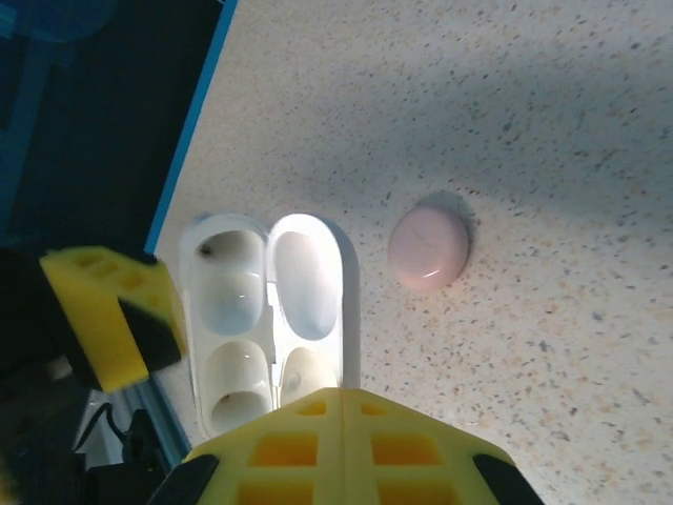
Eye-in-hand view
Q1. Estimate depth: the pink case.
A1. 22.3 cm

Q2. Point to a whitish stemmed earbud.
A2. I'd need a view that shows the whitish stemmed earbud, and this one doesn't.

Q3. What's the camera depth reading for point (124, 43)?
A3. 55.2 cm

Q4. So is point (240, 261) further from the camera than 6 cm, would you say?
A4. yes

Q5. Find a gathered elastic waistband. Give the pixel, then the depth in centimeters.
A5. I'd need a view that shows the gathered elastic waistband, and this one doesn't.

